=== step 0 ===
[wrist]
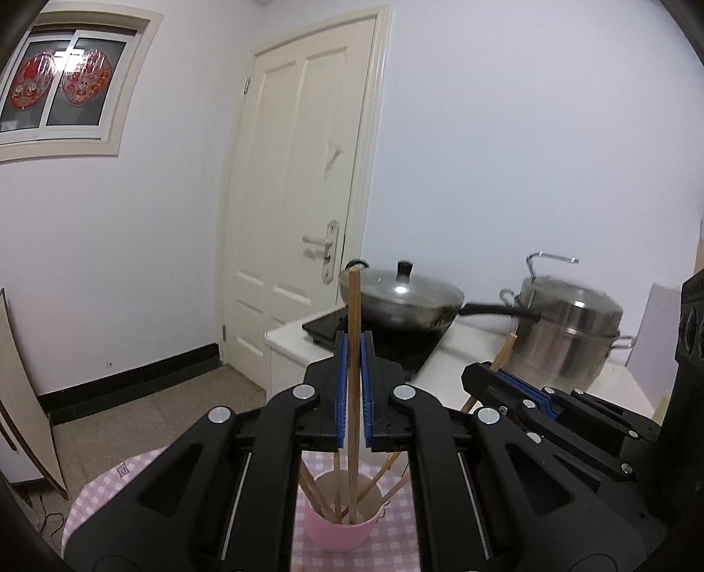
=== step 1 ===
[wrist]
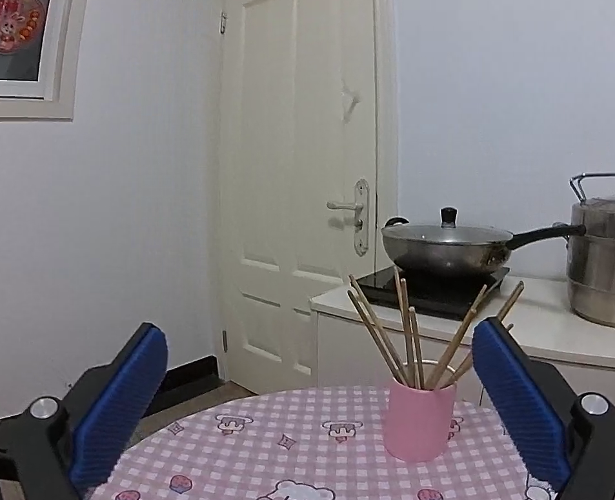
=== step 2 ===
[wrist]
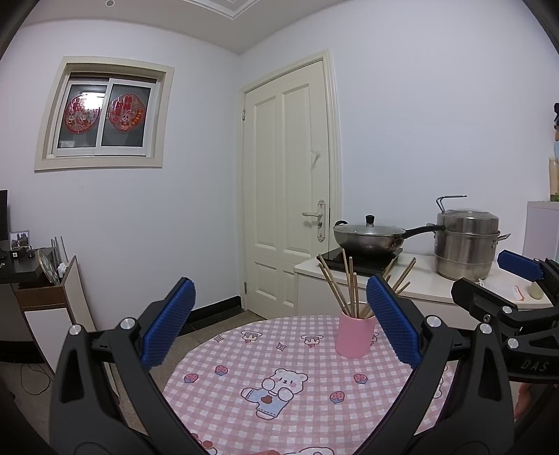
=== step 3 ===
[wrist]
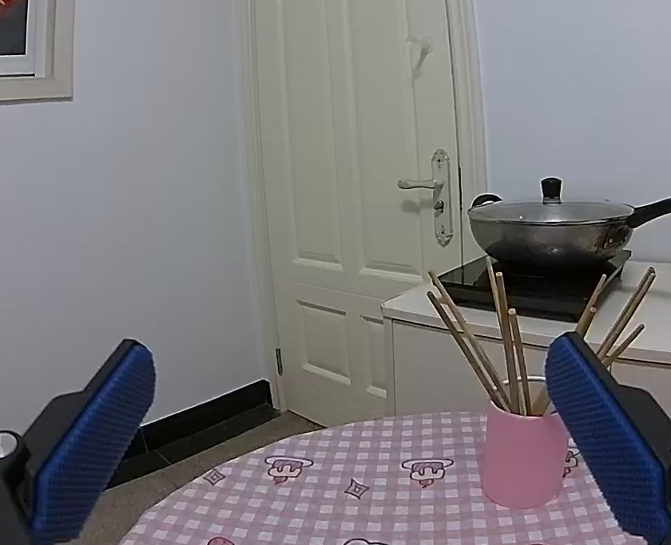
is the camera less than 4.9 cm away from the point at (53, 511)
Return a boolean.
False
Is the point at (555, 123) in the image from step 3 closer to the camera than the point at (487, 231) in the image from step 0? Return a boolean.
False
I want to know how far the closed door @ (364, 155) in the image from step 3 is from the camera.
144.2 cm
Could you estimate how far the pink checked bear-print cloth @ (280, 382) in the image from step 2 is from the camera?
32.1 cm
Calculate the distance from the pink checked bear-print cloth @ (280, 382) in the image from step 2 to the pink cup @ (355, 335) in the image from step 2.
17.5 cm
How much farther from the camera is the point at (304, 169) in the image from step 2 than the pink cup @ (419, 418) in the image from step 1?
96.0 cm
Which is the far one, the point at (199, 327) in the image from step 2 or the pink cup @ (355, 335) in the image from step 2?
The point at (199, 327) in the image from step 2
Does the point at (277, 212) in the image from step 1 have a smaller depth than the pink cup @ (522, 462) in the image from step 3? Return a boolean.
False
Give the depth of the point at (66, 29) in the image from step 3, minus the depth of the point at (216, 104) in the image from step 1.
-47.1 cm
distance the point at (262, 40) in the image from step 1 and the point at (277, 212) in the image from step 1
74.1 cm
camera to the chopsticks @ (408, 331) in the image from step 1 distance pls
38.2 cm
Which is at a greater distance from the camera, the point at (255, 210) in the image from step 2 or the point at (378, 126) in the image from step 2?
The point at (255, 210) in the image from step 2
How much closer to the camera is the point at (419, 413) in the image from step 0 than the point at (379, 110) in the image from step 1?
115.8 cm
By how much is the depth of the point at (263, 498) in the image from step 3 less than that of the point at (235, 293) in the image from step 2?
145.1 cm
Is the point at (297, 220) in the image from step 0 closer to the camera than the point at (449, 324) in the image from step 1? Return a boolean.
False
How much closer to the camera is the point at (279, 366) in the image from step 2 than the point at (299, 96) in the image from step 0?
71.4 cm
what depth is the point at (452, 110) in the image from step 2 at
72.5 cm
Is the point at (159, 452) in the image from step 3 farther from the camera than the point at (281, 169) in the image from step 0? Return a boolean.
True
